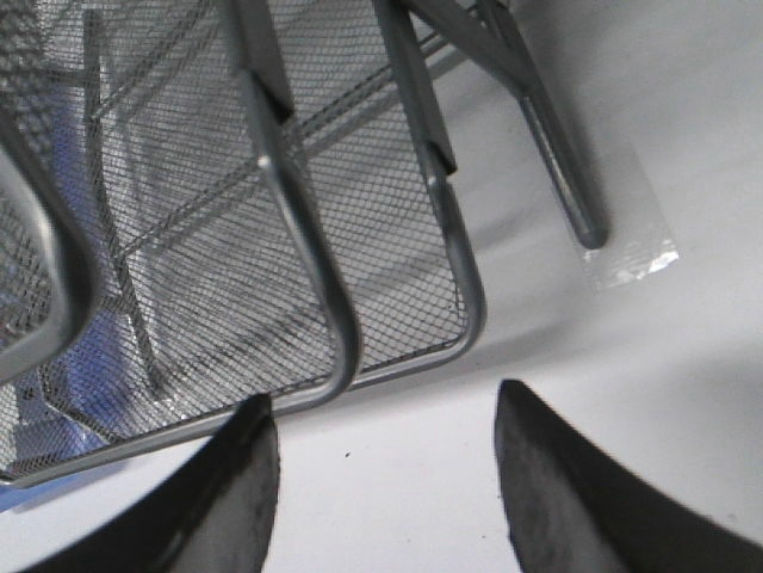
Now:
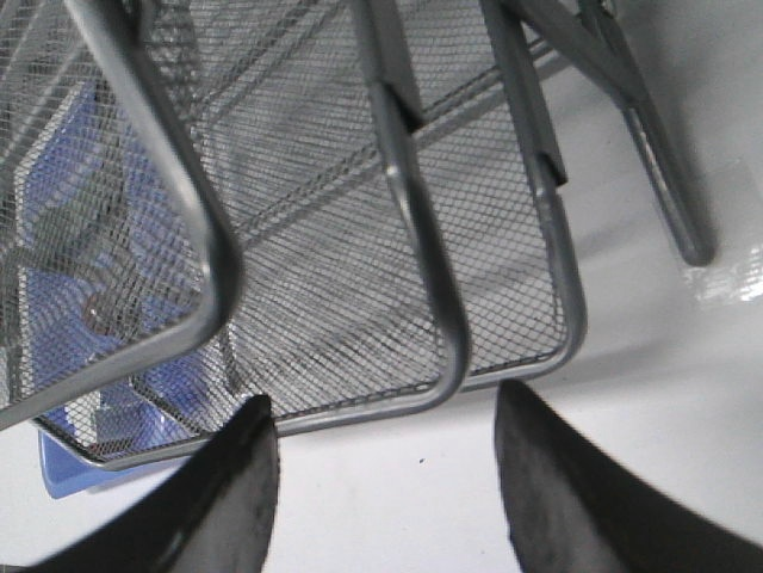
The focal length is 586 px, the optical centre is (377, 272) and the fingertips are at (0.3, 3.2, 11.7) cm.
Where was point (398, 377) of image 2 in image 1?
[298, 372]
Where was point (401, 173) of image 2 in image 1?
[273, 164]
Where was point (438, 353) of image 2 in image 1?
[332, 347]
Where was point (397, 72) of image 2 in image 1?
[264, 60]
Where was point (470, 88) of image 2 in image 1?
[365, 88]
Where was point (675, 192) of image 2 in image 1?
[569, 178]
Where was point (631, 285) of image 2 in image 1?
[533, 270]
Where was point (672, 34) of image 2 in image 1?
[565, 23]
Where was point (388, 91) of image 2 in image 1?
[255, 79]
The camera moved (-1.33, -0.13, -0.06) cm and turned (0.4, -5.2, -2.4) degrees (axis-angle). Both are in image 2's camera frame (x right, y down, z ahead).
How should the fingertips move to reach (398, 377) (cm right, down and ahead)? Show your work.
Same point in image 1: (298, 372)
Lens distortion: small
Without the rotation = (298, 372) rotated by (-0.4, 5.2, 2.4) degrees = (347, 373)
Disparity in x = 347 - 398 = -51 px
Pixels from centre = 347 - 377 = -30 px
Depth = (focal length × move right - pixels from centre × move ahead) / disparity = (586 × (-1.33) - (-30) × (-0.06)) / (-51) = (-779.38 - 1.8) / (-51) = -781.18 / (-51) = 15.3 cm
Right of the camera = (x - centre x) × depth / focal length = (398 - 377) × 15.3 / 586 = 0.5 cm
Down from the camera = (y - centre y) × depth / focal length = (377 - 272) × 15.3 / 586 = 2.7 cm
From the fingertips = (right, down, depth) - fingertips = (0.5, 2.7, 15.3) - (0.3, 3.2, 11.7) = (0.2, -0.5, 3.6) cm
Between the fingers? no
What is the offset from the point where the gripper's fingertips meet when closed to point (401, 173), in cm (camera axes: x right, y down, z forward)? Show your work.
Same point in image 1: (273, 164)
Lens distortion: small
Without the rotation = (273, 164) rotated by (-0.4, 5.2, 2.4) degrees = (332, 166)
Disparity in x = 332 - 401 = -69 px
Pixels from centre = 332 - 377 = -45 px
Depth = (focal length × move right - pixels from centre × move ahead) / disparity = (586 × (-1.33) - (-45) × (-0.06)) / (-69) = (-779.38 - 2.7) / (-69) = -782.08 / (-69) = 11.3 cm
Right of the camera = (x - centre x) × depth / focal length = (401 - 377) × 11.3 / 586 = 0.5 cm
Down from the camera = (y - centre y) × depth / focal length = (173 - 272) × 11.3 / 586 = -1.9 cm
From the fingertips = (right, down, depth) - fingertips = (0.5, -1.9, 11.3) - (0.3, 3.2, 11.7) = (0.2, -5.1, -0.4) cm
Between the fingers? no
